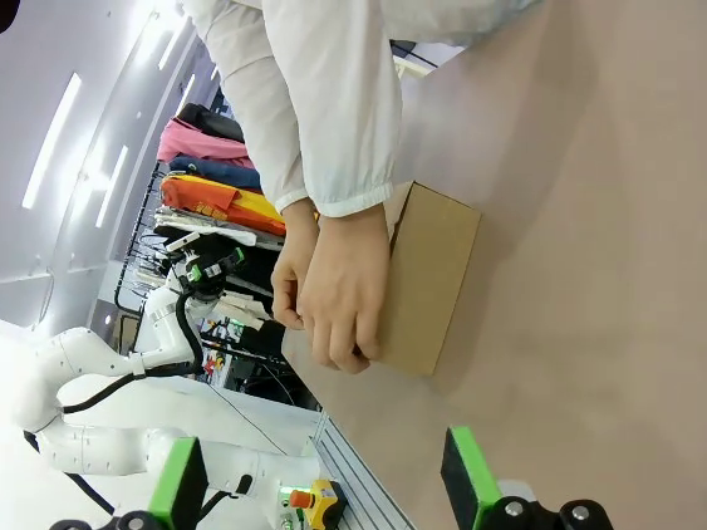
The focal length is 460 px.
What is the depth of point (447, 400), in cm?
42.3
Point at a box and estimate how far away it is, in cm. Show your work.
Pixel: (430, 279)
Endpoints: (393, 366), (438, 193)
Apparent size = sqrt((438 - 393)^2 + (366 - 193)^2) = 179 px
Real size: about 18.1 cm
Depth = focal length * real size / apparent size = 460 * 18.1 / 179 = 46.5 cm
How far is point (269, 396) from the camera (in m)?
3.900
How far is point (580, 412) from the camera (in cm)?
26.5
